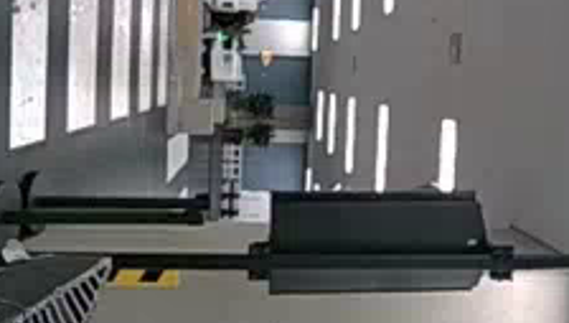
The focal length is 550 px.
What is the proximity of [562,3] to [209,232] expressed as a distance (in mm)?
2113

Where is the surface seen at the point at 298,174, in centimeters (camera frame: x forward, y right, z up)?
(1173.8, 31.3, -24.6)

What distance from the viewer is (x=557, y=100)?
273.4 centimetres

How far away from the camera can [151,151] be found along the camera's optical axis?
5.452 metres

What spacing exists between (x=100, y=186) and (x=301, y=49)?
7.956 metres

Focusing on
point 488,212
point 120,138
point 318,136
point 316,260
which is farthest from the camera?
point 318,136

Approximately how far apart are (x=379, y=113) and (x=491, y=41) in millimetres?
3146

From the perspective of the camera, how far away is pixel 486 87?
358.5cm

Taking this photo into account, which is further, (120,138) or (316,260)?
(120,138)

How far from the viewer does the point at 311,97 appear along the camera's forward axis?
37.462 ft

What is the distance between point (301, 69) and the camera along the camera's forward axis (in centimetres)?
1123.0

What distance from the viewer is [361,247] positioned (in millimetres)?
1753

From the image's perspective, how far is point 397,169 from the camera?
19.063ft

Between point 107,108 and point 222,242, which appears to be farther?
point 107,108

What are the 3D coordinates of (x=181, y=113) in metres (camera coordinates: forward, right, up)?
(6.665, -1.228, 0.593)

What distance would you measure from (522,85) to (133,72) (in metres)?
3.044

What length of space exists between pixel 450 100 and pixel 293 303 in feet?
7.950

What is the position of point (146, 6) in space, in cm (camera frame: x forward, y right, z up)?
(486.3, -123.4, 139.3)

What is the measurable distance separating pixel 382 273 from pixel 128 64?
3248mm

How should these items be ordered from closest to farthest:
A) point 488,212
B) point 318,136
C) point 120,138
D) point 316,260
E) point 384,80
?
1. point 316,260
2. point 488,212
3. point 120,138
4. point 384,80
5. point 318,136

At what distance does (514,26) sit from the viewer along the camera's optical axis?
3.169 m

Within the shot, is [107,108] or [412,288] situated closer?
[412,288]

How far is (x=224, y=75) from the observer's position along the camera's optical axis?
8748mm
